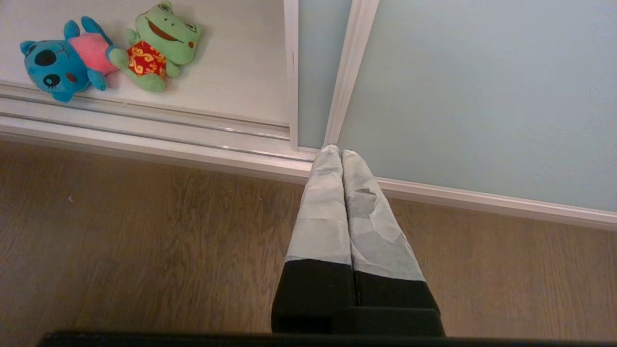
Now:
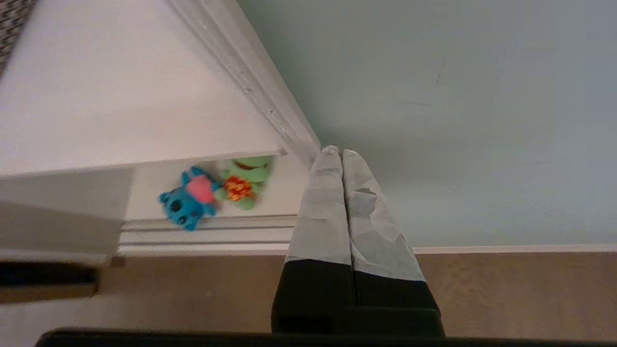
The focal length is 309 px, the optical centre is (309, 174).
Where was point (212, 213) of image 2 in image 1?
[101, 86]
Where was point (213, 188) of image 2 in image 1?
[109, 50]
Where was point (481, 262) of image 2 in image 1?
[413, 211]
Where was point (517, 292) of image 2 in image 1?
[442, 247]
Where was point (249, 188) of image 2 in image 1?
[163, 65]
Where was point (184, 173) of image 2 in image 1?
[70, 23]
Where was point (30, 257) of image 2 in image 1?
out of view
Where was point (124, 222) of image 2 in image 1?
out of view
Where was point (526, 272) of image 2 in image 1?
[454, 228]
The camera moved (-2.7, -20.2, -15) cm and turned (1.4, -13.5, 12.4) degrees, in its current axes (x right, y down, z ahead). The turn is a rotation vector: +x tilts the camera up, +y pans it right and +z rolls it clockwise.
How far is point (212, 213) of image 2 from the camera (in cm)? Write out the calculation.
In image 1: (101, 86)
Lens distortion: small
With the camera's turn undone = (101, 86) rotated by (-1.4, 13.5, -12.4) degrees = (183, 138)
Parallax in y = 138 - 213 = -75 px
Pixels from centre = 138 - 174 = -36 px
Depth = (focal length × move down - pixels from centre × move ahead) / parallax = (309 × (-20.2) - (-36) × (-15)) / (-75) = (-6241.8 - 540) / (-75) = -6781.8 / (-75) = 90.4 cm
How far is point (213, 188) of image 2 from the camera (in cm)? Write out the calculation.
In image 1: (109, 50)
Lens distortion: small
With the camera's turn undone = (109, 50) rotated by (-1.4, 13.5, -12.4) degrees = (183, 105)
Parallax in y = 105 - 188 = -83 px
Pixels from centre = 105 - 174 = -69 px
Depth = (focal length × move down - pixels from centre × move ahead) / parallax = (309 × (-20.2) - (-69) × (-15)) / (-83) = (-6241.8 - 1035) / (-83) = -7276.8 / (-83) = 87.7 cm
